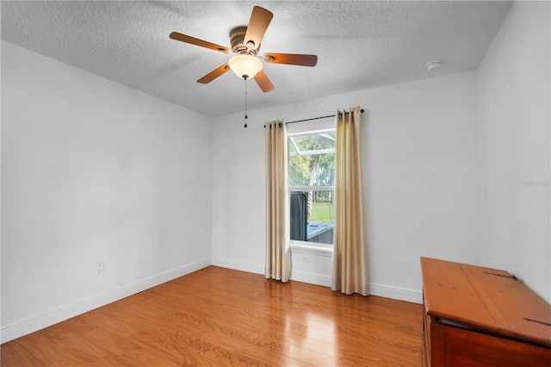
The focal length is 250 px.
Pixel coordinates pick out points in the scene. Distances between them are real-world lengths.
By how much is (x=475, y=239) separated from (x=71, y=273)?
4.23 meters

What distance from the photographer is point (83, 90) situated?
2719 mm

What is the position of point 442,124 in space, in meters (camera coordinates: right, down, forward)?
(1.88, -0.66, 2.84)

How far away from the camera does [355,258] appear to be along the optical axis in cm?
312

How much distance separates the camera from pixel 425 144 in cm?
292

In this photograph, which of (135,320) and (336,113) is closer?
(135,320)

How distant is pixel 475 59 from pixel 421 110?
25.6 inches

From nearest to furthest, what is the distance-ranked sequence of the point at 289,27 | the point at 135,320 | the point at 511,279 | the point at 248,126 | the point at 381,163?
the point at 511,279
the point at 289,27
the point at 135,320
the point at 381,163
the point at 248,126

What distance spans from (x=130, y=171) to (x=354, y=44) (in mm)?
2919

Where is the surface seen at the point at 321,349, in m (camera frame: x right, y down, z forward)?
(0.38, 1.36, 2.07)

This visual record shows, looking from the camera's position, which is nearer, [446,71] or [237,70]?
[237,70]

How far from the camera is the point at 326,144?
3.61 meters

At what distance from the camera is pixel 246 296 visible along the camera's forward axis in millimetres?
3090

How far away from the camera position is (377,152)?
3.17m

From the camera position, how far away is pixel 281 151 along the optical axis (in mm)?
3688

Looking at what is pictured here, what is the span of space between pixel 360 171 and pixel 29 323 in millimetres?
3689

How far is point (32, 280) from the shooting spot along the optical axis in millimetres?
2318

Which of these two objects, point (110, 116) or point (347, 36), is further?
point (110, 116)

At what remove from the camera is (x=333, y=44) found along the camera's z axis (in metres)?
2.24

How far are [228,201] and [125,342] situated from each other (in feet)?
7.97

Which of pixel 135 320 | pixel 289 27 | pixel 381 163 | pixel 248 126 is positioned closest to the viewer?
pixel 289 27

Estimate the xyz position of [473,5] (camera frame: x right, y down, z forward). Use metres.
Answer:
(1.36, -1.22, 1.73)

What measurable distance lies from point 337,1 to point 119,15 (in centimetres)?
157
